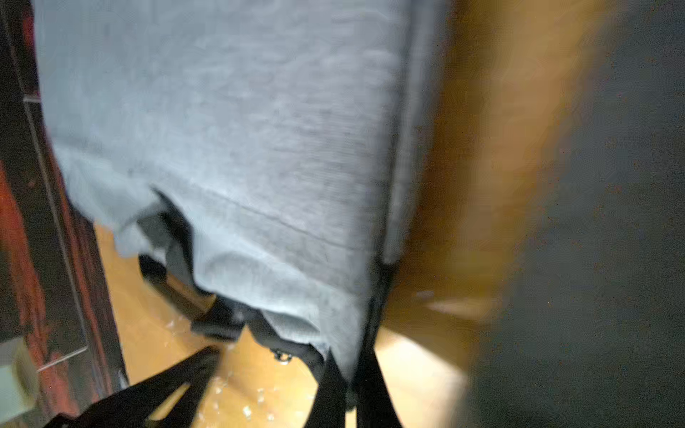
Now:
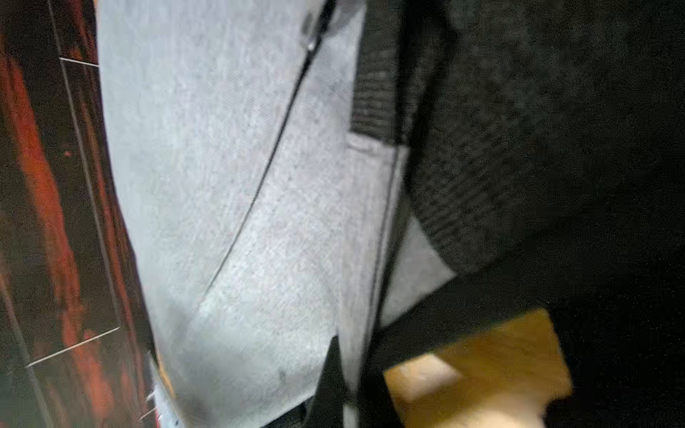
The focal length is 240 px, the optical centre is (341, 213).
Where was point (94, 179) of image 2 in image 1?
[59, 206]
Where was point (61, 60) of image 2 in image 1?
[25, 100]
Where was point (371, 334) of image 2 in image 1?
moved
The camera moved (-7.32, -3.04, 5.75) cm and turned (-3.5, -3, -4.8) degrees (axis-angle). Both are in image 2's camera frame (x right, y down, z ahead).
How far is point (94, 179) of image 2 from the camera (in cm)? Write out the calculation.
In image 1: (59, 206)
Lens distortion: small
Without the rotation = (59, 206) rotated by (3.5, 3, 4.8) degrees = (88, 170)
Shift in y = 170 − 179 = -9 px, too small to triangulate
Estimated depth ≈ 43.5 cm
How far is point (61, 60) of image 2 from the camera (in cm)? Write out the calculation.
In image 1: (25, 100)
Lens distortion: small, but non-square pixels can throw off triangulation
Estimated depth ≈ 38.4 cm
